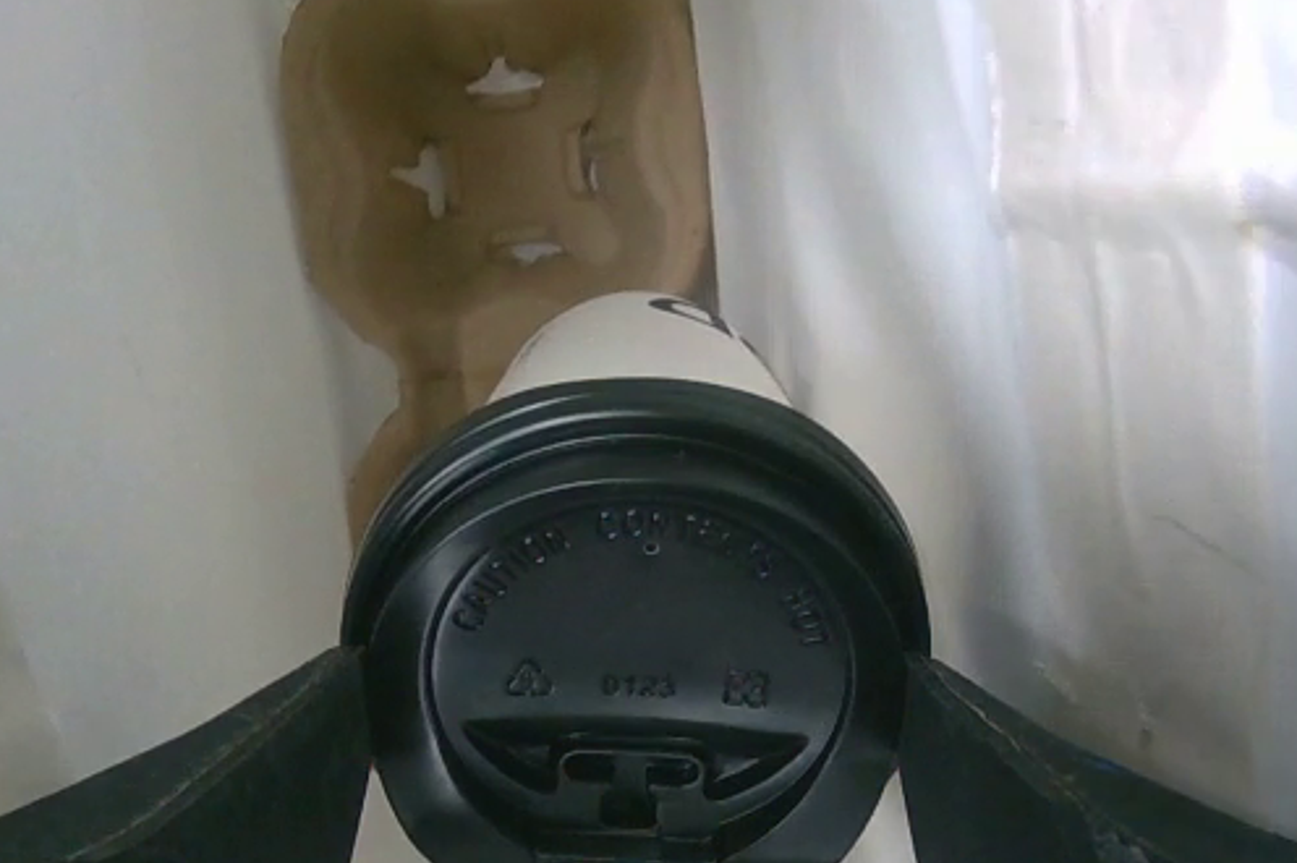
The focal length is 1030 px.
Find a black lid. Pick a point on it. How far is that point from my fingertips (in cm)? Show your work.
Where the fingertips would meet: pixel (636, 677), depth ≈ 14.9 cm
Black lid: pixel (634, 621), depth ≈ 13.3 cm
Ahead = object depth - fingertip depth = 13.3 - 14.9 = -1.6 cm
Right of the fingertips ≈ 0.0 cm
Down from the fingertips ≈ -0.9 cm
Distance = sqrt(ahead^2 + right^2 + down^2) = sqrt((-1.6)^2 + 0.0^2 + (-0.9)^2) = 1.8 cm
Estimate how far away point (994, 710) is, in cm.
11.8
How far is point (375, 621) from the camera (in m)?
0.136
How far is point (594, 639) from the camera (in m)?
0.134
